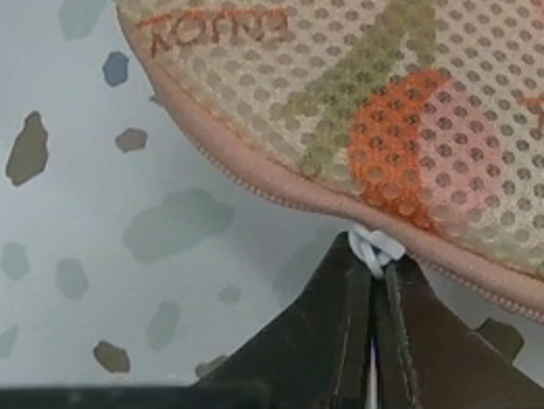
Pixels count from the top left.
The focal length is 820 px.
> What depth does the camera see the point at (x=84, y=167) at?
8.5in
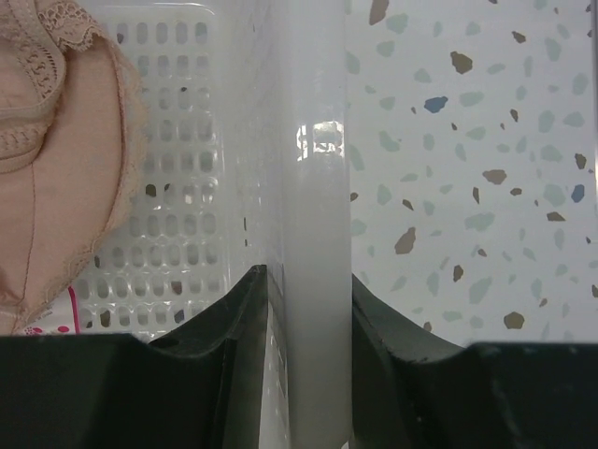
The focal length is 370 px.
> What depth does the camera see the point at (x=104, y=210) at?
6.1in
